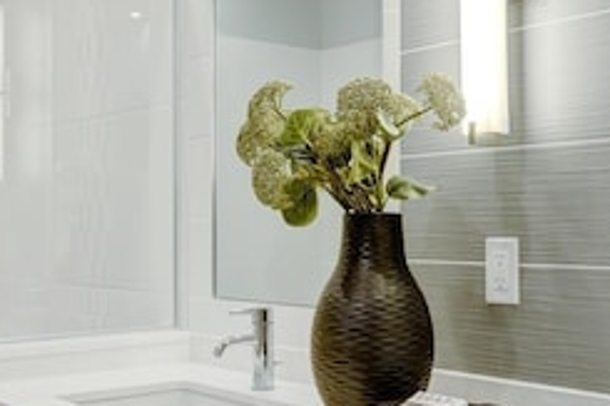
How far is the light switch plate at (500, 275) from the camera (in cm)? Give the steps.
Edges: (502, 236), (502, 305)
Real size ~ 11.8 cm
Apparent size = 305 - 236 = 69 px
Focal length ~ 930 px
Distance = focal length * real size / apparent size = 930 * 11.8 / 69 = 159.0 cm
